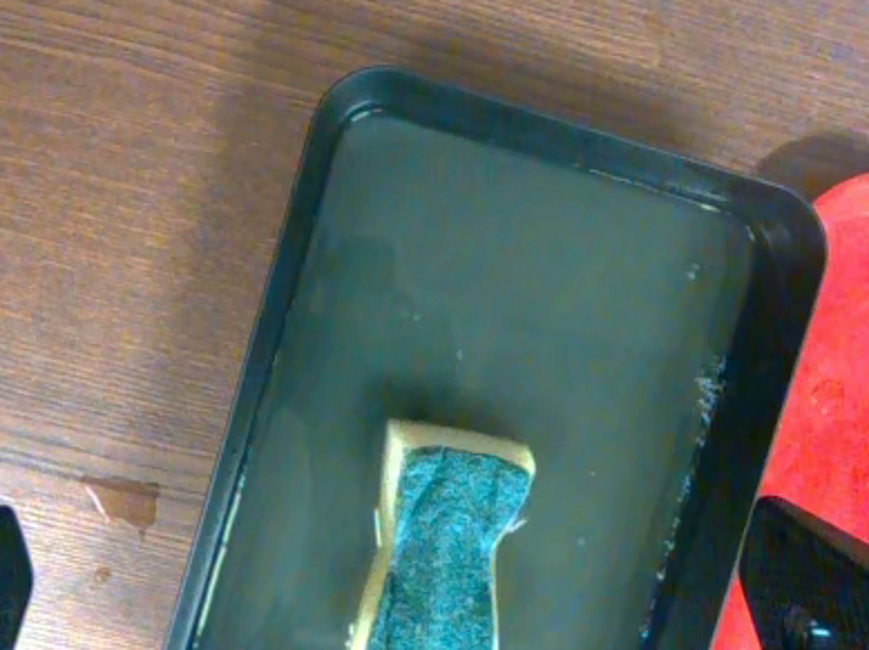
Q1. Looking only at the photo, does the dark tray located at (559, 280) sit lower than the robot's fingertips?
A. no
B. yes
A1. A.

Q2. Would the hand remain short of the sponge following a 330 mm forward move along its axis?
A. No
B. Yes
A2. A.

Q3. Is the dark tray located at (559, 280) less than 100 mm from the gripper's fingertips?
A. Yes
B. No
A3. B.

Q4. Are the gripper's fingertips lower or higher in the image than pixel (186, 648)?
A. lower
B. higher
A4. B.

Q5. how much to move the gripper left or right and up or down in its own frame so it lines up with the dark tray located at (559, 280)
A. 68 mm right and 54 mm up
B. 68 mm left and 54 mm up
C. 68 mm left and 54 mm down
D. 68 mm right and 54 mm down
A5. D.

